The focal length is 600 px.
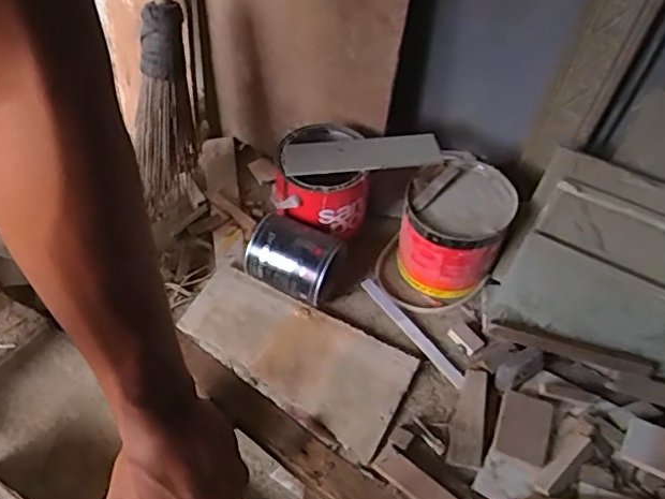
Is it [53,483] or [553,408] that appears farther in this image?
[553,408]

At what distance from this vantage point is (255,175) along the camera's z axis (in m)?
1.115

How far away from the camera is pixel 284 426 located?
0.426 metres

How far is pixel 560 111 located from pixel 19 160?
78.7cm

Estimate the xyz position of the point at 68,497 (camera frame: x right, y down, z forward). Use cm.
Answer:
(-35.6, 33.4, 74.5)

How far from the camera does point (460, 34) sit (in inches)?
35.75

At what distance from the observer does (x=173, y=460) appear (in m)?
0.366

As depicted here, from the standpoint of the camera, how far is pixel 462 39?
2.983 feet

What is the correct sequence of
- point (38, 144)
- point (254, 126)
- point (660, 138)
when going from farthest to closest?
point (254, 126) > point (660, 138) > point (38, 144)

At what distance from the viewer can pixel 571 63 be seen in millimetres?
829

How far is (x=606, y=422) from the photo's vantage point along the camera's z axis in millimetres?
841

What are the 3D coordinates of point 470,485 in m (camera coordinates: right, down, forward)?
(0.174, 0.306, 0.787)

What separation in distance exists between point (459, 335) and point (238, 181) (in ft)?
1.581

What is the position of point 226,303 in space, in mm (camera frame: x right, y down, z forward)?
(-167, 85, 917)

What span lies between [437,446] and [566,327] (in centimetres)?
26.3

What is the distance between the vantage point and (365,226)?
1072mm

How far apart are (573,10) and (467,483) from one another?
60.3 centimetres

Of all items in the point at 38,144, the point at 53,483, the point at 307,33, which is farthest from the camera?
the point at 307,33

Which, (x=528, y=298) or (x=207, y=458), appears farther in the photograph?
(x=528, y=298)

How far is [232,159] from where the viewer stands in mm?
1147

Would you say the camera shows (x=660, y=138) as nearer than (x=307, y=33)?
Yes

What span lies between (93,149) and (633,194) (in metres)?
0.791

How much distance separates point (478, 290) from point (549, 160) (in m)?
0.216
